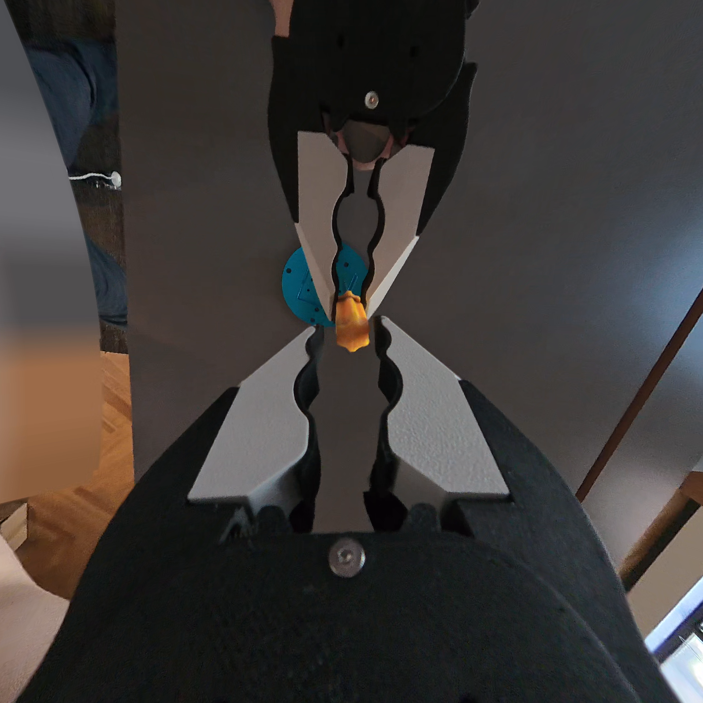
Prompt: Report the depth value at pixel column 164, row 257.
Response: 0.250 m

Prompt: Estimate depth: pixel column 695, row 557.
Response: 2.298 m

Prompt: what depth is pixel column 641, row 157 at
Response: 0.270 m

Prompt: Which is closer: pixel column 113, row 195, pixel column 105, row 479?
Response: Pixel column 113, row 195

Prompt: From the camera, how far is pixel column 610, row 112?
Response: 0.253 m

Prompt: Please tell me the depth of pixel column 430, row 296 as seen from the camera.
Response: 0.294 m

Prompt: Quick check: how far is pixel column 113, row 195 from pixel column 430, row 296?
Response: 1.446 m

